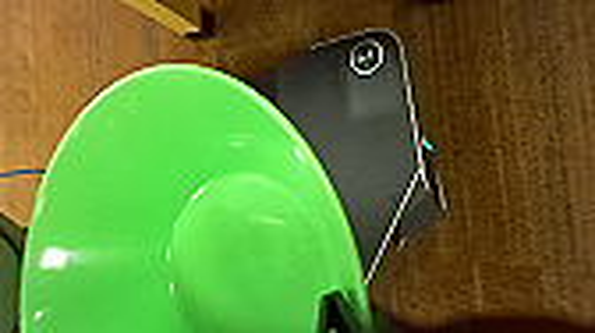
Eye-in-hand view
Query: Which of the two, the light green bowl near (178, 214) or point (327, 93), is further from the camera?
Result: point (327, 93)
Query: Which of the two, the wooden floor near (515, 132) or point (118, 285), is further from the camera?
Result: the wooden floor near (515, 132)
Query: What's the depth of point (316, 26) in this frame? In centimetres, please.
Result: roughly 84.8 cm
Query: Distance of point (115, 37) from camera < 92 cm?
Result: no
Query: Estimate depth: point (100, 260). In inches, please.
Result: roughly 7.0 in
